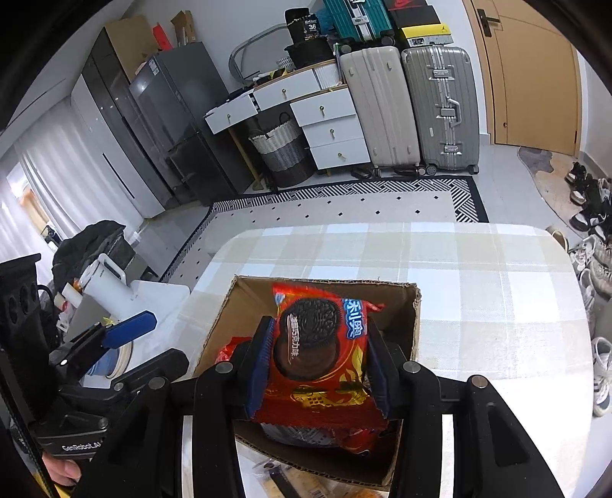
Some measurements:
Which one is closer up, the red chocolate cookie pack at <318, 356> or the spot at <365, 89>? Answer in a sentence. Answer: Of the red chocolate cookie pack at <318, 356> and the spot at <365, 89>, the shallower in depth is the red chocolate cookie pack at <318, 356>.
Which one is closer up, the spot at <352, 187> or the spot at <325, 100>? Answer in a sentence. Answer: Of the spot at <352, 187> and the spot at <325, 100>, the shallower in depth is the spot at <325, 100>.
Which one is closer up, the spot at <191, 84> or the spot at <337, 90>? Answer in a sentence. Answer: Of the spot at <191, 84> and the spot at <337, 90>, the shallower in depth is the spot at <337, 90>.
Under 71cm from the camera, the spot at <424, 198>? Answer: no
How far off is the red chocolate cookie pack at <318, 356> from the spot at <349, 205>? (Unit: cm) Answer in a sentence. Answer: The actual distance between the spot at <349, 205> and the red chocolate cookie pack at <318, 356> is close to 135.1cm.
I'm wondering how far the spot at <365, 89> is from the spot at <191, 84>. (Unit: cm) Answer in a sentence. Answer: Measured point to point, the spot at <191, 84> and the spot at <365, 89> are 142.7cm apart.
